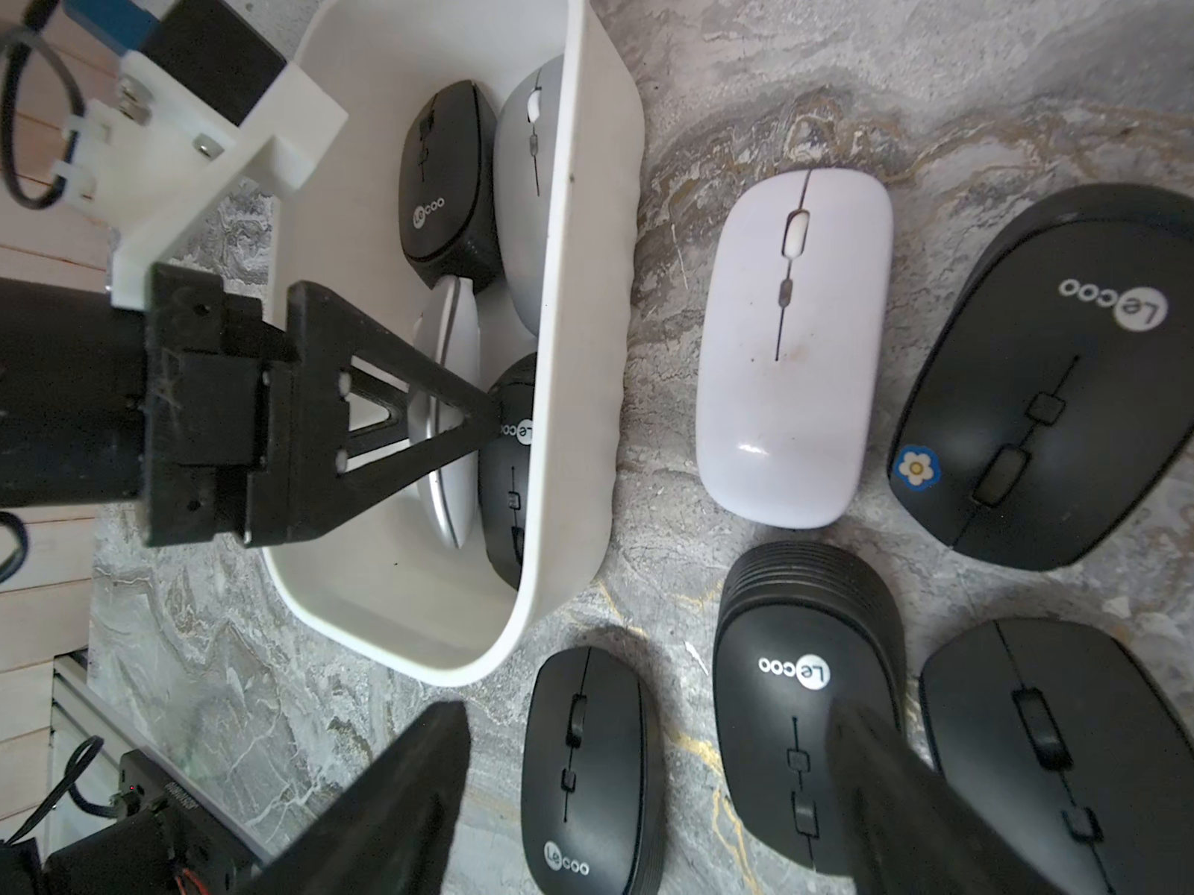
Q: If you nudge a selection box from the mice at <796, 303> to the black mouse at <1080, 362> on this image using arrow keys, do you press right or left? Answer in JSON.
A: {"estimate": "right"}
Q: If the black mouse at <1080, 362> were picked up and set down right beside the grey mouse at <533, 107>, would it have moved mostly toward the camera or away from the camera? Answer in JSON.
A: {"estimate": "away from the camera"}
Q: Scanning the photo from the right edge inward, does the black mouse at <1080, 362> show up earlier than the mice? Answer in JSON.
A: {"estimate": "yes"}
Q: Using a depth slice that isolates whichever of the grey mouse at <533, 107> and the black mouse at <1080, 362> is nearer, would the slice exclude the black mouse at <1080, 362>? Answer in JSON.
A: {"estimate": "no"}
